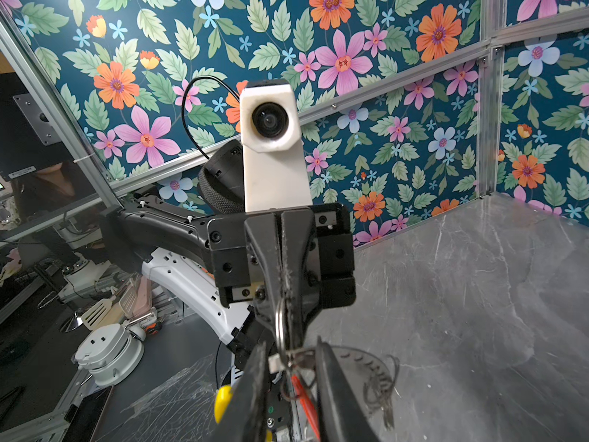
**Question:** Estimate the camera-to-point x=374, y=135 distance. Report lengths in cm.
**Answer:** around 69.7 cm

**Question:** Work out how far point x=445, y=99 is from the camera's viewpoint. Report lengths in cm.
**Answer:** around 69.0 cm

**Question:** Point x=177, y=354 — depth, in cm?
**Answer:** around 62.2 cm

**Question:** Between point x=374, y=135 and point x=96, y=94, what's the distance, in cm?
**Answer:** around 68.4 cm

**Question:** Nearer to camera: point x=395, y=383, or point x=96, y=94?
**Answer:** point x=395, y=383

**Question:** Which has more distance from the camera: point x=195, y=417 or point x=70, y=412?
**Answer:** point x=70, y=412

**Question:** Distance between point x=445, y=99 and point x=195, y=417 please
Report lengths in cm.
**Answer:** around 93.0 cm

